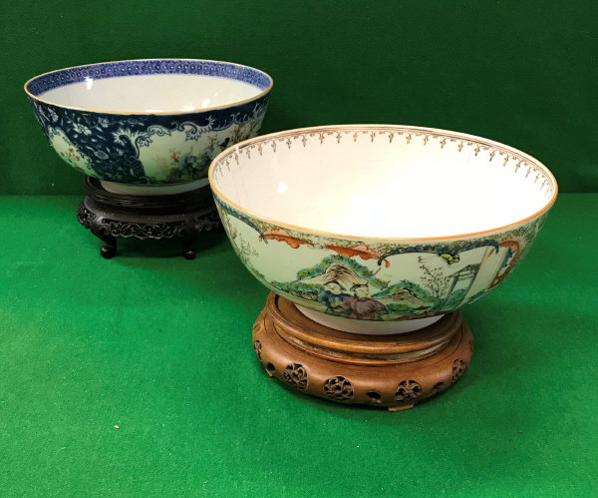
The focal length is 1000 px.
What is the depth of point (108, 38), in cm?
109.2
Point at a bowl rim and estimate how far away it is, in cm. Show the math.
Pixel: (369, 130)
Edges: (207, 172), (557, 187)
Apparent span = √((557 - 207)² + (187 - 172)²) = 350 px
Physical span ≈ 31.4 cm
Distance = focal length × physical span / apparent span = 1000 × 31.4 / 350 = 89.7 cm
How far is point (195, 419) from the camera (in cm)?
76.9
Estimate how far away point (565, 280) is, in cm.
94.9
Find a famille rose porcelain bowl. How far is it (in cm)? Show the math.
Pixel: (380, 221)
Edges: (221, 218), (541, 224)
Apparent span = √((541 - 221)² + (224 - 218)²) = 320 px
Physical span ≈ 26.7 cm
Distance = focal length × physical span / apparent span = 1000 × 26.7 / 320 = 83.4 cm
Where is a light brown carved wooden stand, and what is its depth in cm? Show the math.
Pixel: (361, 357)
Edges: (253, 345), (466, 367)
Apparent span = √((466 - 253)² + (367 - 345)²) = 214 px
Physical span ≈ 16.5 cm
Distance = focal length × physical span / apparent span = 1000 × 16.5 / 214 = 77.1 cm
